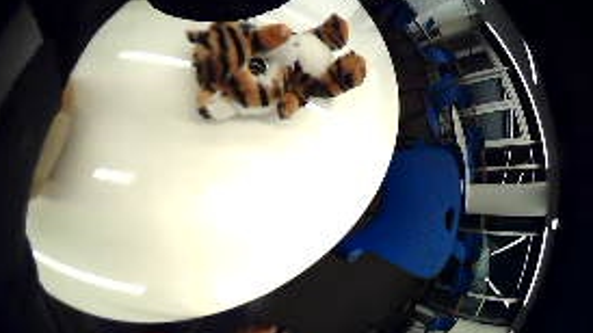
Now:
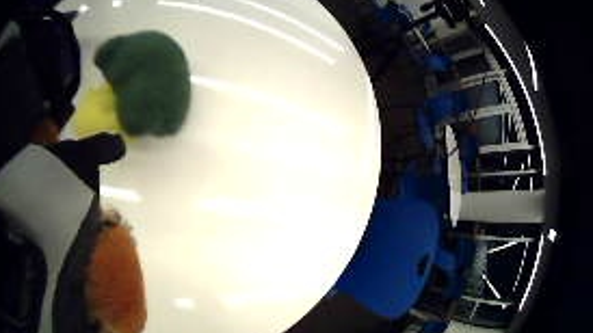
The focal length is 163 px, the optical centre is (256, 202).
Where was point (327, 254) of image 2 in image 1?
[360, 140]
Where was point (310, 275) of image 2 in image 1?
[346, 159]
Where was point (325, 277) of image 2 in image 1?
[362, 174]
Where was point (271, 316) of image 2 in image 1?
[301, 209]
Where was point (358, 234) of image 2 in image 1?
[386, 139]
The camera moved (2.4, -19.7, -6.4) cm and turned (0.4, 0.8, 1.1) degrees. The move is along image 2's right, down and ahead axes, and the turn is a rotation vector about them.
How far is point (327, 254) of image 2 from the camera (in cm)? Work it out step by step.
Same point in image 1: (360, 140)
Lens distortion: too large to triangulate
Estimated depth ≈ 28.5 cm
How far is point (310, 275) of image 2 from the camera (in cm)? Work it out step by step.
Same point in image 1: (346, 159)
Lens distortion: too large to triangulate
Estimated depth ≈ 27.5 cm
